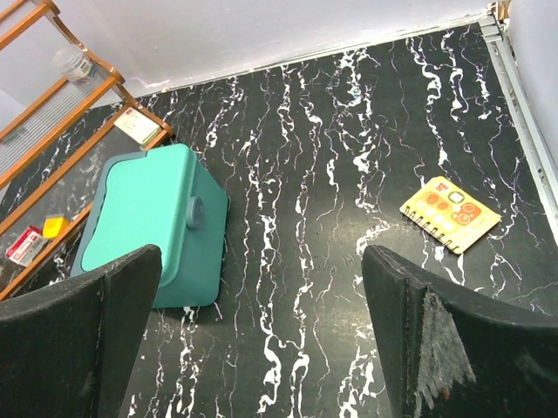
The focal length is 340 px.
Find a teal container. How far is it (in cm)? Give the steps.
Pixel: (158, 198)
Edges: (93, 202), (223, 243)
Size in pixels = √((223 - 93)² + (243 - 202)²) = 136 px
Actual size ≈ 20.3 cm
Depth = focal length × actual size / size in pixels = 340 × 20.3 / 136 = 50.8 cm
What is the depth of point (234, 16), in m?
0.70
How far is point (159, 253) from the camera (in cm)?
14.7
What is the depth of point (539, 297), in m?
0.41
